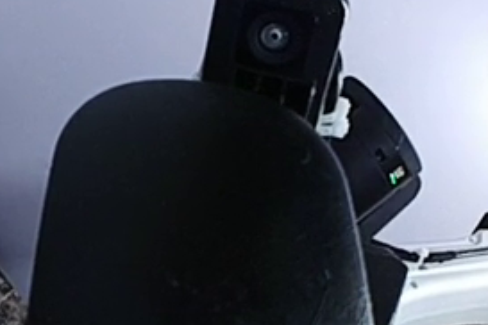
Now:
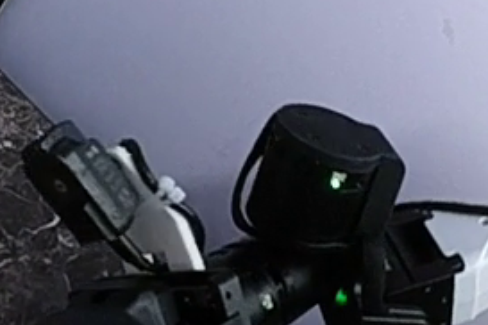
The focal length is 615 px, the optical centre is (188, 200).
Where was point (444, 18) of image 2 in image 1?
hidden
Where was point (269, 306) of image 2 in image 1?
out of view
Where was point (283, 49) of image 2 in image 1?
[131, 73]
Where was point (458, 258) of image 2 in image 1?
moved
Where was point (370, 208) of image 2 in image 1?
moved
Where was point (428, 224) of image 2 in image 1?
moved
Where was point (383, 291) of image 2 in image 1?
moved
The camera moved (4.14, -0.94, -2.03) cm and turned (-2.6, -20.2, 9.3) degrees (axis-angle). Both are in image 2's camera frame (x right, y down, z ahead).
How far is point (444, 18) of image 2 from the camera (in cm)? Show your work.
Match in image 1: hidden, so can't triangulate
Depth ≈ 62.2 cm
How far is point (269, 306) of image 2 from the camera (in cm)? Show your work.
Match in image 1: out of view, so can't triangulate
Depth ≈ 30.6 cm
